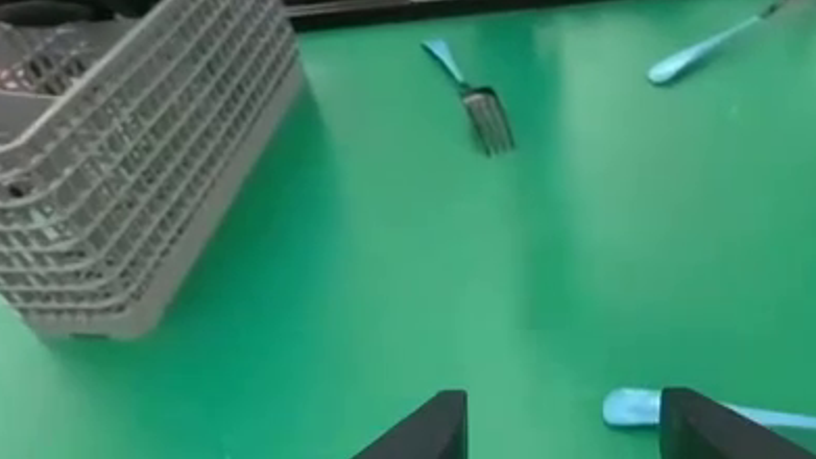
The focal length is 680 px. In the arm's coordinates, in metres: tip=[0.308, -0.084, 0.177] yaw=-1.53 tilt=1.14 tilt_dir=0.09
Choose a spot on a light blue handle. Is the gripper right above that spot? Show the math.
Light blue handle: at (631, 407)
Spot straight below the gripper: below the image
Offset right in the image ≈ 0.030 m
Offset up in the image ≈ 0.129 m
Image right, in the arm's axes = (cos(yaw), sin(yaw)) = (cos(-1.53), sin(-1.53)) = (0.041, -0.999)
Image up, in the arm's axes = (-sin(yaw), cos(yaw)) = (0.999, 0.041)
Move = offset right · image right + offset up · image up = 0.030 · (0.041, -0.999) + 0.129 · (0.999, 0.041) = (0.130, -0.025) m
New position = tip + move = (0.308, -0.084) + (0.130, -0.025) = (0.438, -0.109) m
Length of the move = √(0.130² + (-0.025)²) = 0.132 m
Lined up (within 0.02 m)? 0.132 ≥ 0.02, so no
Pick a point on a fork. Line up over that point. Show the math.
Fork: at (483, 103)
Spot straight below the gripper: below the image
Offset right in the image ≈ -0.044 m
Offset up in the image ≈ 0.390 m
Image right, in the arm's axes = (cos(yaw), sin(yaw)) = (cos(-1.53), sin(-1.53)) = (0.041, -0.999)
Image up, in the arm's axes = (-sin(yaw), cos(yaw)) = (0.999, 0.041)
Move = offset right · image right + offset up · image up = -0.044 · (0.041, -0.999) + 0.390 · (0.999, 0.041) = (0.388, 0.060) m
New position = tip + move = (0.308, -0.084) + (0.388, 0.060) = (0.696, -0.024) m
Length of the move = √(0.388² + 0.060²) = 0.393 m
Lined up to begin with (within 0.02 m)? 0.393 ≥ 0.02, so no
